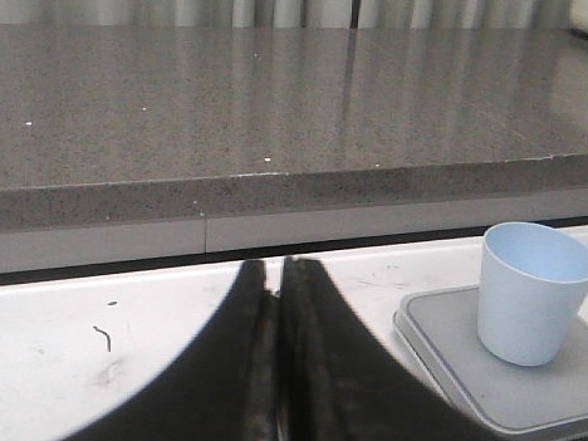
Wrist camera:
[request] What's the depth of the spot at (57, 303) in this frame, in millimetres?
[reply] About 547 millimetres.
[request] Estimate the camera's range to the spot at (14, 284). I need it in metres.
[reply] About 0.57 metres.
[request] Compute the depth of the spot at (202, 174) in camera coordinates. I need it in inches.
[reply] About 23 inches.
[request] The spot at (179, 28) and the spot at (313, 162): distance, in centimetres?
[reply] About 62 centimetres.
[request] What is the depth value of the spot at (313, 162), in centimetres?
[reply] About 61 centimetres.
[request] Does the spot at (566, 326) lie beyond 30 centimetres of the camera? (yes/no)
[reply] Yes.
